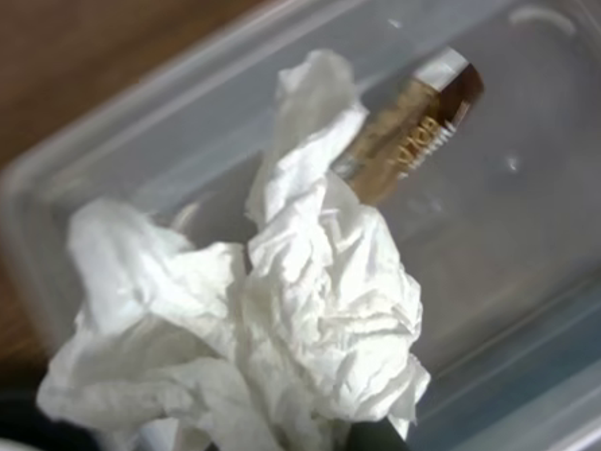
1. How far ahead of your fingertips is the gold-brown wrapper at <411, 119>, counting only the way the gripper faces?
182 mm
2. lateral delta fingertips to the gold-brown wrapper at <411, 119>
right by 58 mm
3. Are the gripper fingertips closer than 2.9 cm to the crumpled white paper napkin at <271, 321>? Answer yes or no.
yes
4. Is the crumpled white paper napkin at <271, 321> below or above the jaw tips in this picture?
above
